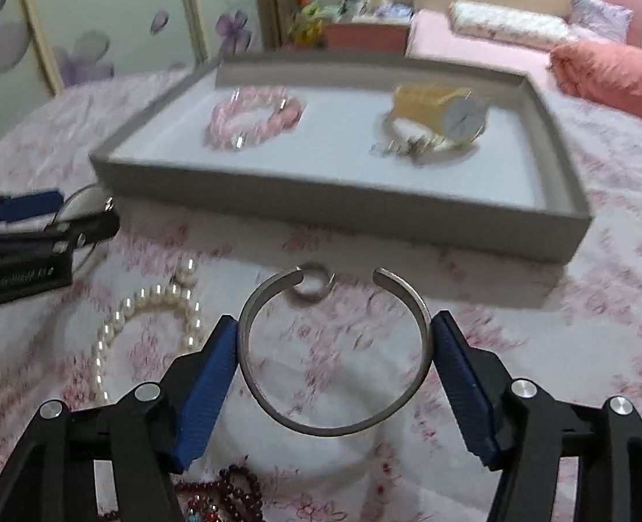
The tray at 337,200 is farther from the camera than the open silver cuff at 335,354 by 3 centimeters.
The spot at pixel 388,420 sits 13 centimeters from the camera.
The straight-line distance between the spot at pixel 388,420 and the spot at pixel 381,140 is 20 centimeters.
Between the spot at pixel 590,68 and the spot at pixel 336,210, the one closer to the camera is the spot at pixel 336,210.
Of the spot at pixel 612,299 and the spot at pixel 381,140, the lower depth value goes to the spot at pixel 612,299.
